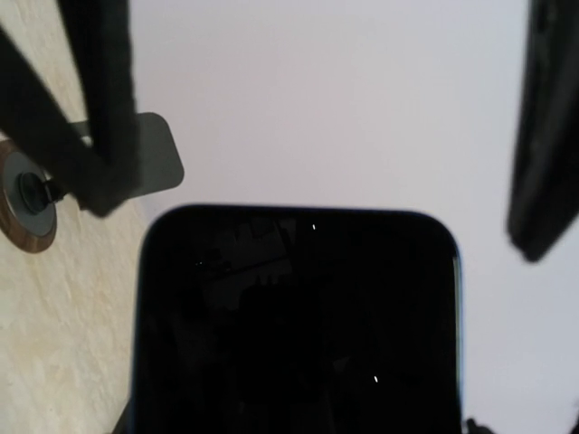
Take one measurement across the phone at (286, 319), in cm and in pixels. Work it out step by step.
Real size ≈ 6.8 cm
Opposite edges: (137, 319), (460, 320)
Apparent size = sqrt((460 - 137)^2 + (320 - 319)^2) = 323 px
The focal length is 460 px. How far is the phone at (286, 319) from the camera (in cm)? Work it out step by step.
Distance from the camera = focal length * real size / apparent size = 460 * 6.8 / 323 = 9.7 cm
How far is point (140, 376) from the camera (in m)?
0.092
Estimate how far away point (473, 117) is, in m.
0.696
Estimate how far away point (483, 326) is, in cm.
71.0
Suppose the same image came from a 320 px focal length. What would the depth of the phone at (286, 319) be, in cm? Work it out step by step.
Distance from the camera = focal length * real size / apparent size = 320 * 6.8 / 323 = 6.7 cm
